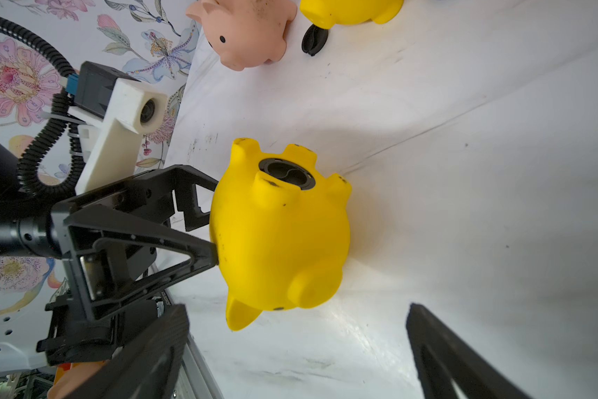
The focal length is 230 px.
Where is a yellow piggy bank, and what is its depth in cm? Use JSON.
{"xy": [278, 213], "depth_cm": 12.9}
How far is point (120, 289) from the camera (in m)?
0.147
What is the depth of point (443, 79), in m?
0.169
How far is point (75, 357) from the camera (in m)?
0.308
